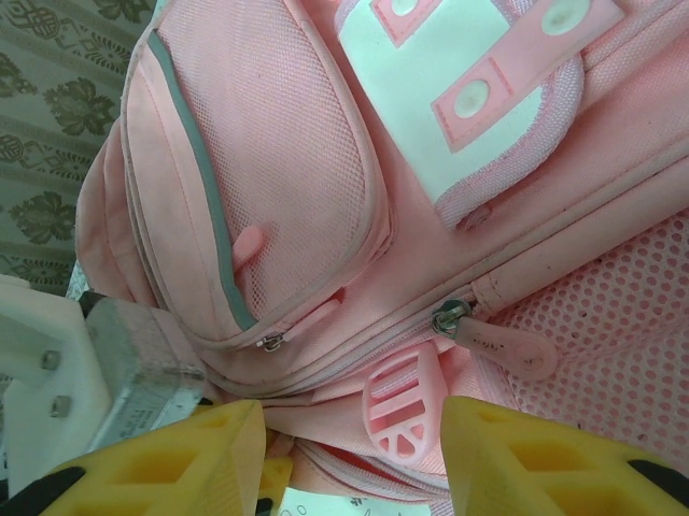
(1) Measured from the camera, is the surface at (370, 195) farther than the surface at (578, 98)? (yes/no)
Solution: yes
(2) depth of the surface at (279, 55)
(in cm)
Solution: The camera is separated from the surface at (279, 55) by 20.1 cm.
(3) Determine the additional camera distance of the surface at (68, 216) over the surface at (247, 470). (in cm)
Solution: The front-to-back separation from the surface at (247, 470) back to the surface at (68, 216) is 44.4 cm.
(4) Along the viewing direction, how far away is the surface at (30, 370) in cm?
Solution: The distance between the camera and the surface at (30, 370) comes out to 12.1 cm.
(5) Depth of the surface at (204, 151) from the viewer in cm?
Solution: The z-distance from the camera to the surface at (204, 151) is 23.5 cm.
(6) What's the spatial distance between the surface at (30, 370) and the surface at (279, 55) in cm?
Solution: Taking depth into account, the surface at (30, 370) and the surface at (279, 55) are 16.4 cm apart.
